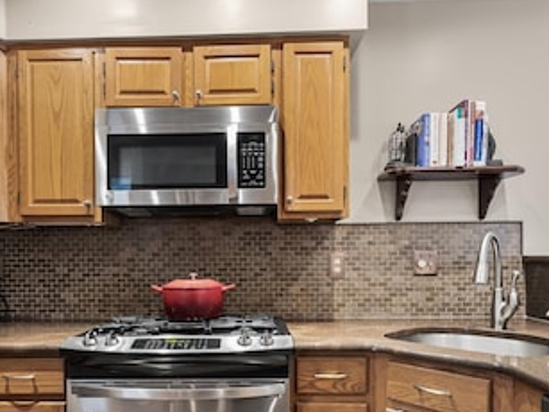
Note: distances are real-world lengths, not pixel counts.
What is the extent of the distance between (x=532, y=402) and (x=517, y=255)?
3.98 feet

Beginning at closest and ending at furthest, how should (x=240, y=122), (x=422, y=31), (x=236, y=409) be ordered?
1. (x=236, y=409)
2. (x=240, y=122)
3. (x=422, y=31)

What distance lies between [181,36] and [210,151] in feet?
1.68

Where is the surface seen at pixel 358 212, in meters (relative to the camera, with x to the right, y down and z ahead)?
(0.40, 0.04, 2.50)

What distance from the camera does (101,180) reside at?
2.08m

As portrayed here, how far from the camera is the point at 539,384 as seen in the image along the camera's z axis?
1.30 metres

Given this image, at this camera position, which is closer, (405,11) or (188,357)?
(188,357)

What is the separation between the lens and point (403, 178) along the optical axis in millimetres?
2421

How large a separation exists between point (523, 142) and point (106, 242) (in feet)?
6.79

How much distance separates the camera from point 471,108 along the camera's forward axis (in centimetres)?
231

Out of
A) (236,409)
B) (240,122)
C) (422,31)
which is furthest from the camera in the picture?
(422,31)

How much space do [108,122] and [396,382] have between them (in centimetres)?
152

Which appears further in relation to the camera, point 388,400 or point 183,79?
point 183,79

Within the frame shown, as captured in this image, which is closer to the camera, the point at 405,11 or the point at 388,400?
the point at 388,400

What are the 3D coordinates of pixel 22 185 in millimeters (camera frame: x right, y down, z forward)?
(-1084, -81, 2119)

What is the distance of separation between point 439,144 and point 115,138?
139cm

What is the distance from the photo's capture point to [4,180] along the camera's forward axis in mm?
2113

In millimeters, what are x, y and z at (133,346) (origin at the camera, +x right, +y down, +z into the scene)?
(-517, 515, 1764)

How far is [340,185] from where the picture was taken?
85.8 inches

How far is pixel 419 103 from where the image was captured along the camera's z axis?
2.57m

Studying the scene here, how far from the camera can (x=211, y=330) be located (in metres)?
1.99

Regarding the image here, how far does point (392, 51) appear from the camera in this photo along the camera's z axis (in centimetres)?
260

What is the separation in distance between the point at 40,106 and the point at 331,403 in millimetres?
1706
